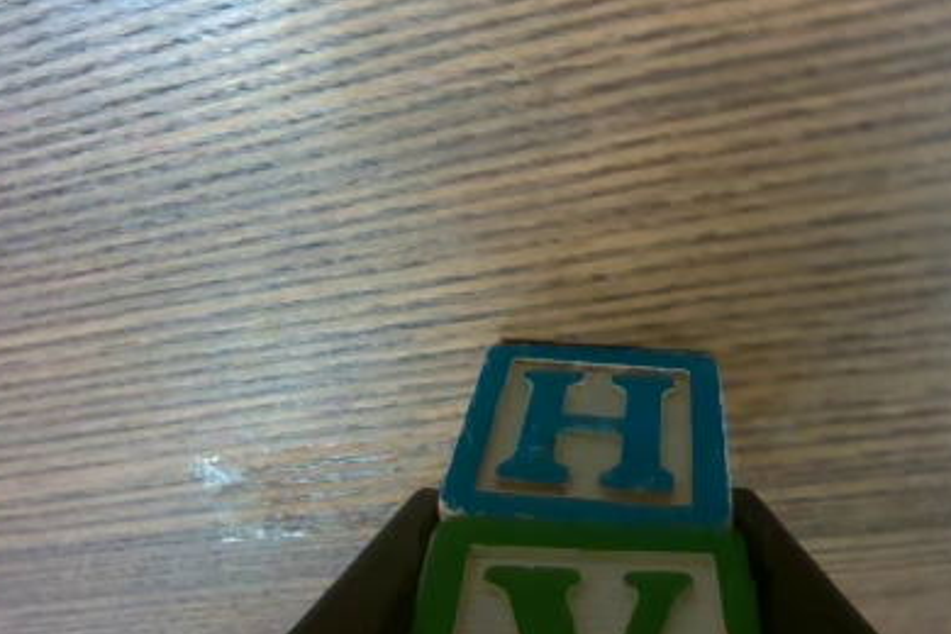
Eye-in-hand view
Operator: whats the distance to the blue-faced top cube from the gripper fingers
Measure in millimetres. Format: JSON
Robot: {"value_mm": 16}
